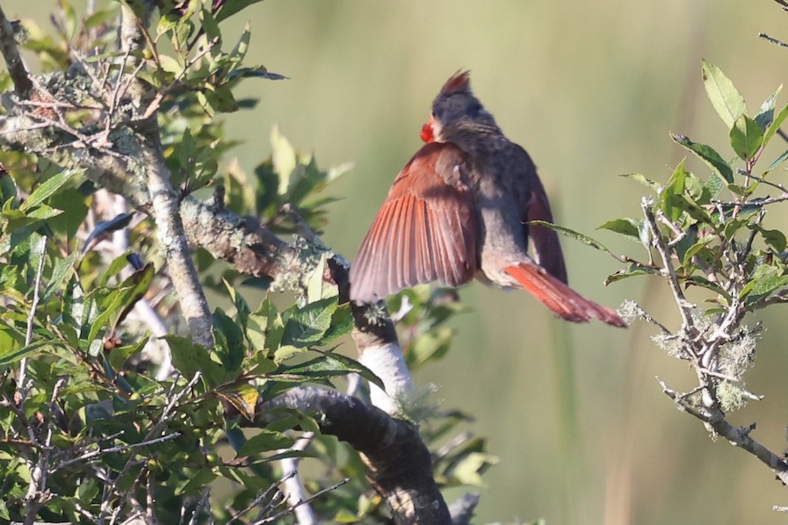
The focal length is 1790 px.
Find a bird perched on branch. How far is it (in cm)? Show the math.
Position in the image: (468, 217)
Edge pixels: (409, 160), (625, 324)
Span in pixels = √((625 − 409)² + (324 − 160)²) = 271 px
Actual span ≈ 19.6 cm
Distance = focal length × actual span ÷ span in pixels = 1790 × 19.6 ÷ 271 = 129.5 cm
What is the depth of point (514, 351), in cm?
174.8
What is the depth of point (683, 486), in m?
1.67
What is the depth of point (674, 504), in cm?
165.9
